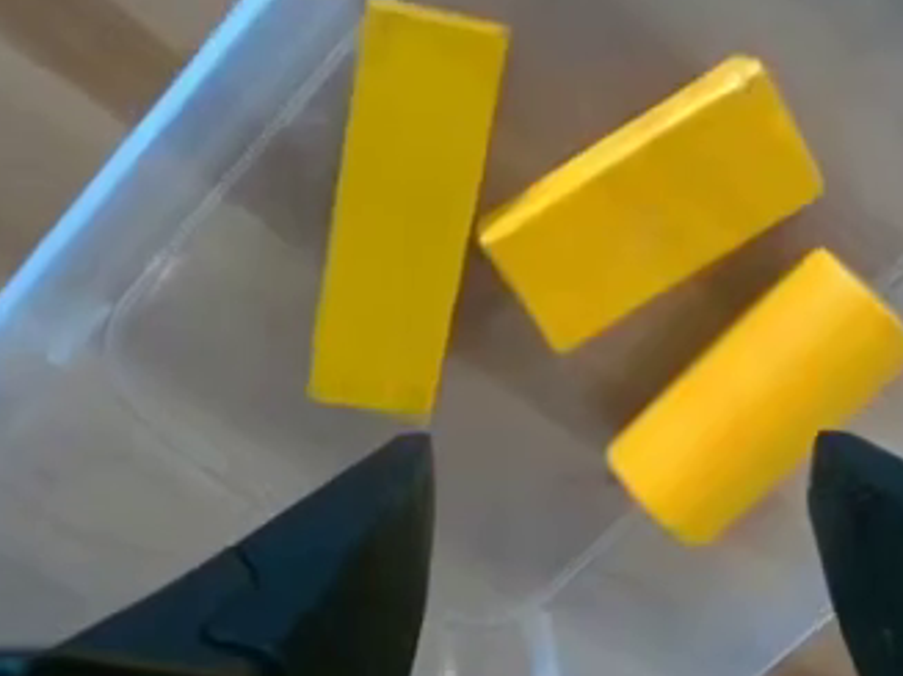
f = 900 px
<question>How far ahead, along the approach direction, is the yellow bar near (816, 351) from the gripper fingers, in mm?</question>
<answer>65 mm.</answer>
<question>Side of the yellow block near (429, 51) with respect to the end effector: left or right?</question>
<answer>Left.</answer>
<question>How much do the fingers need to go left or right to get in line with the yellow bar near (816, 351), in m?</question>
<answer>Right: 0.041 m.</answer>
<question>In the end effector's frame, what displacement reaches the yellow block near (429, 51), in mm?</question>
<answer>Left: 31 mm; up: 44 mm; forward: 64 mm.</answer>
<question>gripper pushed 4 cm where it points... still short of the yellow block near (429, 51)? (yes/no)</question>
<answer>Yes.</answer>
